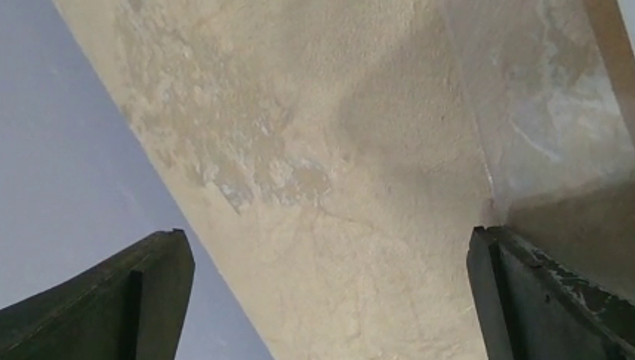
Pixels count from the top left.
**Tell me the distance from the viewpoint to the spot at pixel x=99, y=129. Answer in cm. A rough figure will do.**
Depth: 32 cm.

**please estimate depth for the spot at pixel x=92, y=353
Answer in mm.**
Roughly 100 mm.

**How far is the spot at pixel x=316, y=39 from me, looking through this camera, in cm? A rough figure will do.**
Looks like 16 cm.

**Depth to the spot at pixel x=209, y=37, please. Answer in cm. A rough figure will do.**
Roughly 20 cm from the viewpoint.

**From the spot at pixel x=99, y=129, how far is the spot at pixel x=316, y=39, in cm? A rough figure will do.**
roughly 19 cm

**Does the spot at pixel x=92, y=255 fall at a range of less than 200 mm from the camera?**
no

